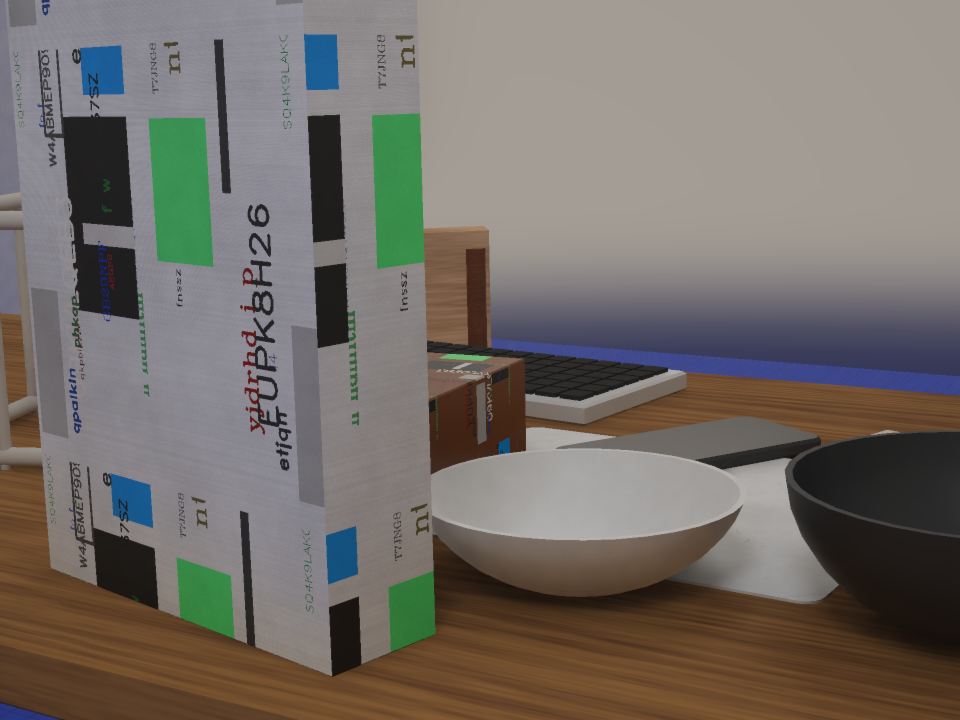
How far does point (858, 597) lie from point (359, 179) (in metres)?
0.24

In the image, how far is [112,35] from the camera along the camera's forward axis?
56.5 cm

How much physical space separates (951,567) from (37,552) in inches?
16.41

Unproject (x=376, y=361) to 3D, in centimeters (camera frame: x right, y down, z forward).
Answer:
(-3.8, 0.1, 53.1)

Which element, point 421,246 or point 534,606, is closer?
point 421,246

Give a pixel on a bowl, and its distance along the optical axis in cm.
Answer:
(583, 510), 68.6 cm

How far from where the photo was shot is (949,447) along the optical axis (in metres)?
0.64

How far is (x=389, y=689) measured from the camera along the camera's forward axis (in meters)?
0.52

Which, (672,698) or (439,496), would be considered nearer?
(672,698)

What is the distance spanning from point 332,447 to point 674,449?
0.34m

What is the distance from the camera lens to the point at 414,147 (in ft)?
1.75

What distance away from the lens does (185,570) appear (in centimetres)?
58.7

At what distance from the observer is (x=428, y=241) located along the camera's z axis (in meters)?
2.02

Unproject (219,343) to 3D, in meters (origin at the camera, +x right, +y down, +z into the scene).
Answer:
(-0.098, -0.006, 0.548)

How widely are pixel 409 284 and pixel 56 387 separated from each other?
189mm

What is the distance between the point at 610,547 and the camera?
1.851 ft

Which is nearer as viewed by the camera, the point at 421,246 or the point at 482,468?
the point at 421,246

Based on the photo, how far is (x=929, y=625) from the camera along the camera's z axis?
20.73 inches
